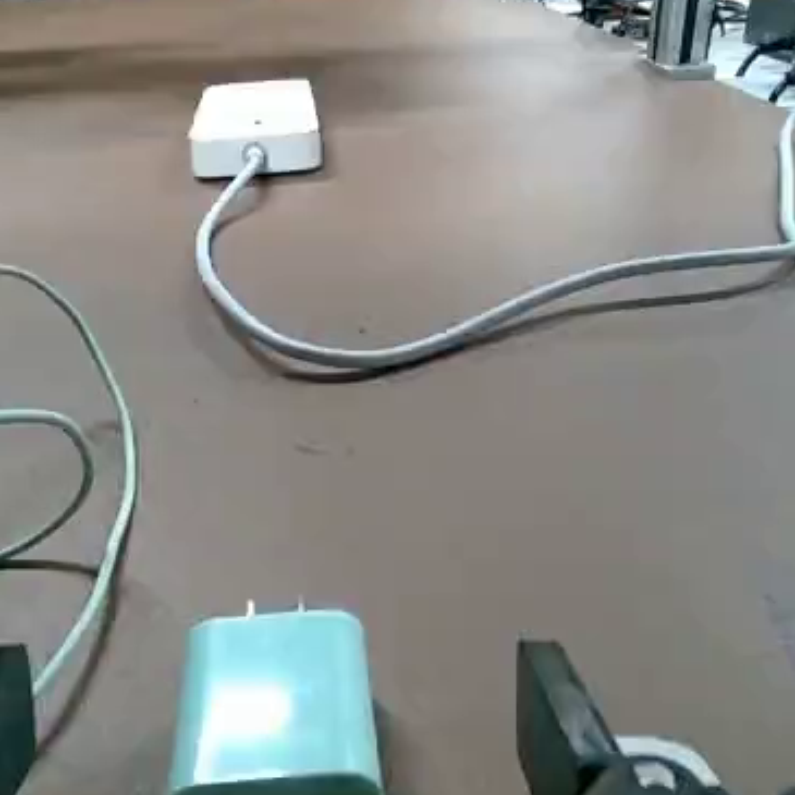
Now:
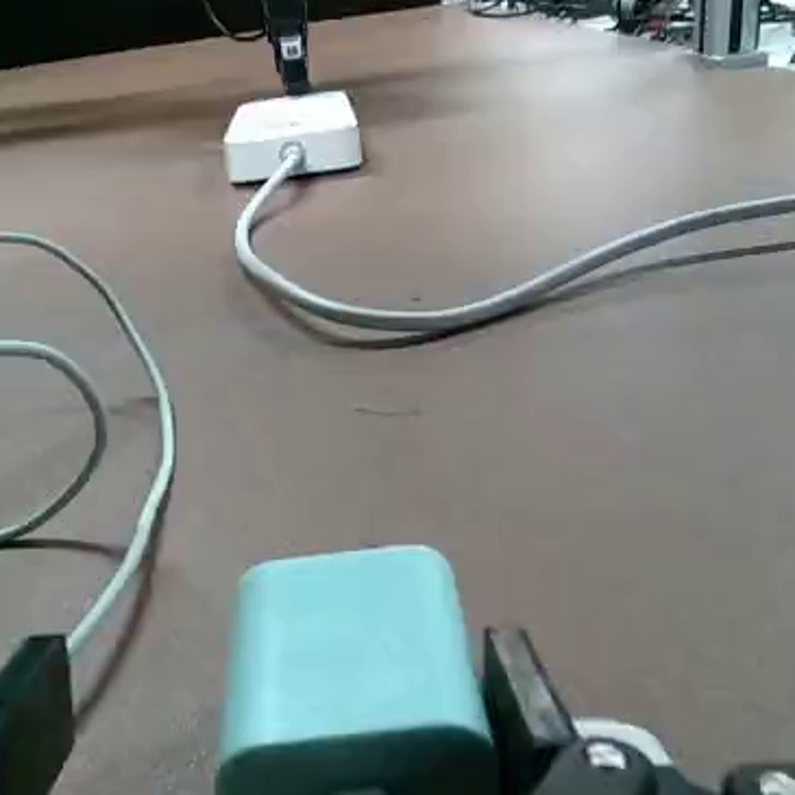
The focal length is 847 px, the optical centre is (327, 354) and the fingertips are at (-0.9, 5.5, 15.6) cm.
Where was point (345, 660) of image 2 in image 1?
[269, 712]
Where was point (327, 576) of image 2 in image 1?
[258, 634]
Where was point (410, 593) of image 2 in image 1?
[325, 654]
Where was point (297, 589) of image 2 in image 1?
[232, 644]
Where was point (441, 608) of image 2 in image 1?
[349, 668]
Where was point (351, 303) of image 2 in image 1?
[302, 339]
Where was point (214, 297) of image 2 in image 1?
[173, 310]
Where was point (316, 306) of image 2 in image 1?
[270, 339]
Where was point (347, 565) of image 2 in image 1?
[275, 625]
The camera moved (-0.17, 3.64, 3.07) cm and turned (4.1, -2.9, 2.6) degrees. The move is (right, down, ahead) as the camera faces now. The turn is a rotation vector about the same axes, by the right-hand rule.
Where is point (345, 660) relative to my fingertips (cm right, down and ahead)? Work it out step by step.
Same point in image 1: (269, 712)
Lens distortion: small
Corrected for the turn = (269, 712) rotated by (-4.1, 2.9, -2.6) degrees = (329, 786)
Shift in y = 786 - 660 = 126 px
Pixels from centre = 786 - 354 = 432 px
Depth = (focal length · move down - pixels from centre · move ahead) / shift = (847 · 3.64 - 432 · 3.07) / 126 = (3083.08 - 1326.24) / 126 = 1756.84 / 126 = 13.9 cm
Right of the camera = (x - centre x) · depth / focal length = (345 - 327) · 13.9 / 847 = 0.3 cm
Down from the camera = (y - centre y) · depth / focal length = (660 - 354) · 13.9 / 847 = 5.0 cm
From the fingertips = (right, down, depth) - fingertips = (0.3, 5.0, 13.9) - (-0.9, 5.5, 15.6) = (1.2, -0.5, -1.7) cm
Between the fingers? yes
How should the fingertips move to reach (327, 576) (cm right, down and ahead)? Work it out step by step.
Same point in image 1: (258, 634)
Lens distortion: small
Corrected for the turn = (258, 634) rotated by (-4.1, 2.9, -2.6) degrees = (314, 704)
Shift in y = 704 - 576 = 128 px
Pixels from centre = 704 - 354 = 350 px
Depth = (focal length · move down - pixels from centre · move ahead) / shift = (847 · 3.64 - 350 · 3.07) / 128 = (3083.08 - 1074.5) / 128 = 2008.58 / 128 = 15.7 cm
Right of the camera = (x - centre x) · depth / focal length = (327 - 327) · 15.7 / 847 = 0.0 cm
Down from the camera = (y - centre y) · depth / focal length = (576 - 354) · 15.7 / 847 = 4.1 cm
From the fingertips = (right, down, depth) - fingertips = (0.0, 4.1, 15.7) - (-0.9, 5.5, 15.6) = (0.9, -1.4, 0.1) cm
Between the fingers? maybe
